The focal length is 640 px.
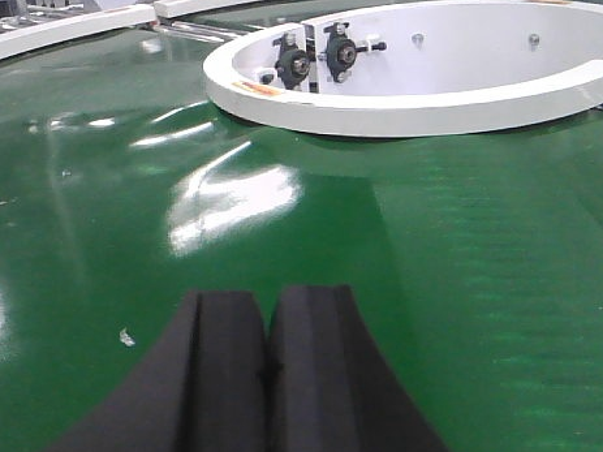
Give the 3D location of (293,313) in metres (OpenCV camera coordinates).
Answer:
(-0.001, 0.014, 0.107)

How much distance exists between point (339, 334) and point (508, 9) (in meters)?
1.089

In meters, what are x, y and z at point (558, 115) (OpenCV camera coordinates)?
(0.255, -0.111, 0.649)

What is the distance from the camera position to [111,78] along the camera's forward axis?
97.4 centimetres

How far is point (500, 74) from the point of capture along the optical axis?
1103mm

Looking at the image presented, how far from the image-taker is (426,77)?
1.155 m

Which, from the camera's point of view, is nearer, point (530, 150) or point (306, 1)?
point (530, 150)

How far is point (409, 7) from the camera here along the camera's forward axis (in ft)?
3.692

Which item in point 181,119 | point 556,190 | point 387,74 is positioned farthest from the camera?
point 387,74

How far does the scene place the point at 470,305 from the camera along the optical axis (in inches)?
15.80

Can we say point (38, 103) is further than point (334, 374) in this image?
Yes

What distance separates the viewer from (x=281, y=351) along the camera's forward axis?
10.0 cm

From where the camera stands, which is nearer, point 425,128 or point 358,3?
point 425,128

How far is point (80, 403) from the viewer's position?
34.8 centimetres

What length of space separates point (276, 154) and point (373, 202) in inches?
5.83

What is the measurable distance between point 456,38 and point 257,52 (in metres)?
0.374

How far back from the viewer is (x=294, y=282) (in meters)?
0.435

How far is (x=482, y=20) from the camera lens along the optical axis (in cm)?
109.3

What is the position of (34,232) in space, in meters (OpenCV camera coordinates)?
(-0.220, 0.006, 0.525)

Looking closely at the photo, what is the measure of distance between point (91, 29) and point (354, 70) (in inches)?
23.04

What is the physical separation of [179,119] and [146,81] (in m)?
0.210

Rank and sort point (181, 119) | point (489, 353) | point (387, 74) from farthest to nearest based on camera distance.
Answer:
point (387, 74), point (181, 119), point (489, 353)

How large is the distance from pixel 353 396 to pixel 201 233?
41.9 centimetres
